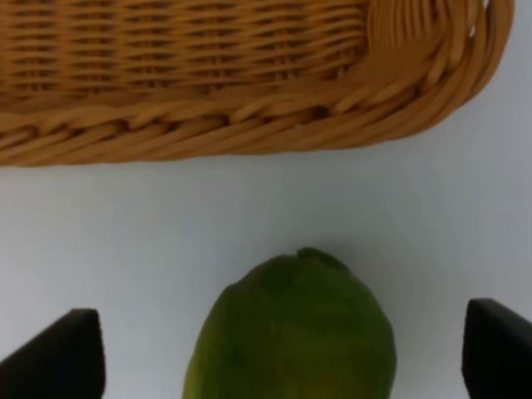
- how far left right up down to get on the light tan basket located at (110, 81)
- Move 6.6 centimetres left and 4.2 centimetres up.
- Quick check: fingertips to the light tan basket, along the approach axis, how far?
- That'd be 10.7 centimetres.
